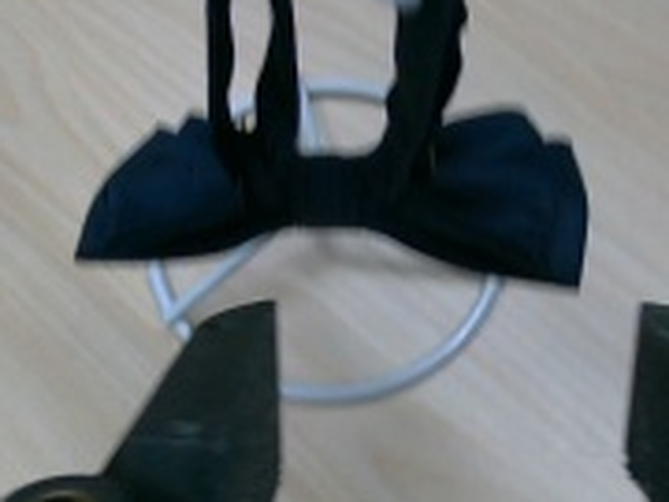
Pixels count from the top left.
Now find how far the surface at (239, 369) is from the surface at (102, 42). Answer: approx 0.305 meters
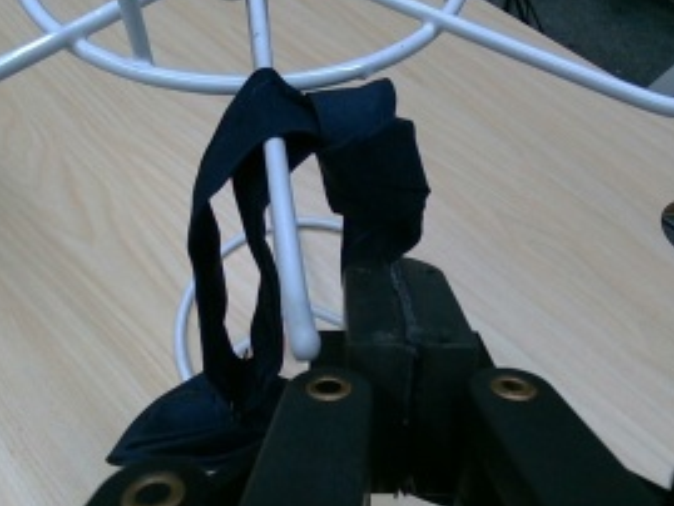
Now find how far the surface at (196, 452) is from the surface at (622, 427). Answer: approx 0.223 meters
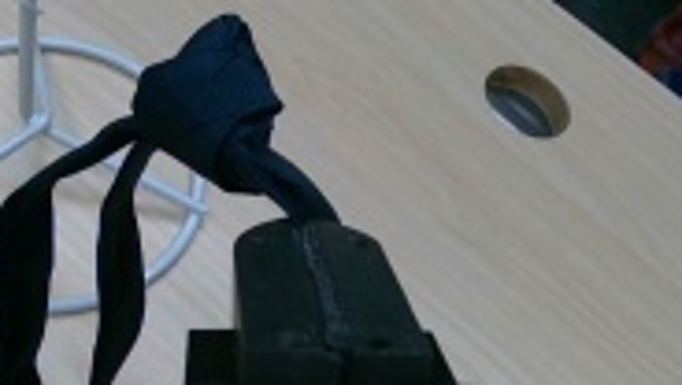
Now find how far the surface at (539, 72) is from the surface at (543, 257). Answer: approx 0.120 meters
